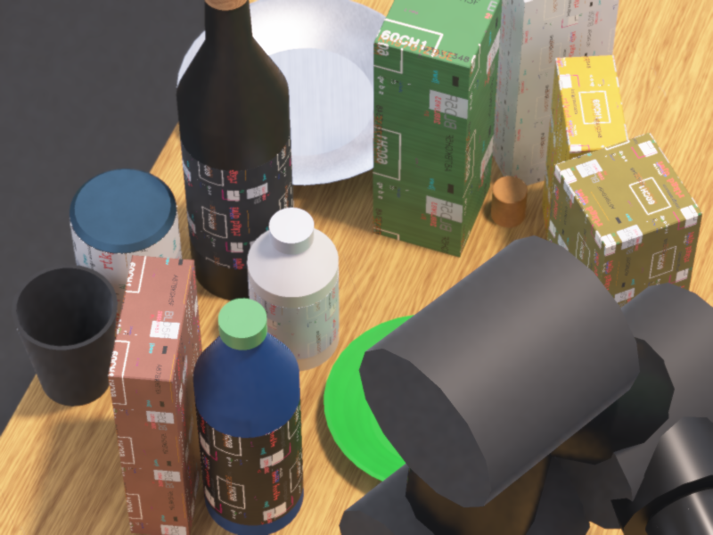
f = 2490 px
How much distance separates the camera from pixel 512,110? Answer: 1.79m
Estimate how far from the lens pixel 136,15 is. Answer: 2.83m
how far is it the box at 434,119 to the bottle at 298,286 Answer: 0.15m
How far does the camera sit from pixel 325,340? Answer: 1.74m
